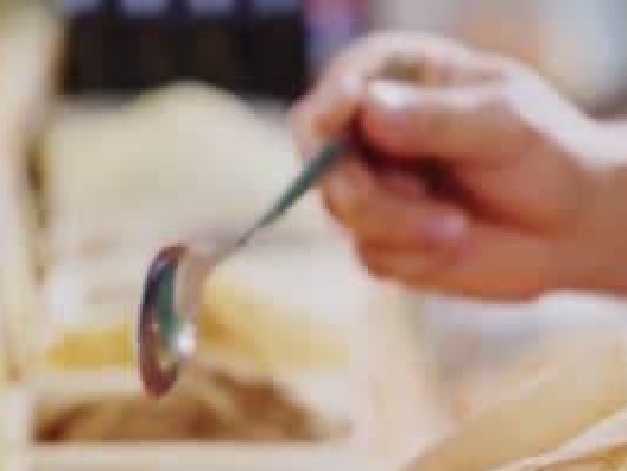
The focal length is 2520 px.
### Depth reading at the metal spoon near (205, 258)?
It's roughly 99 cm from the lens.

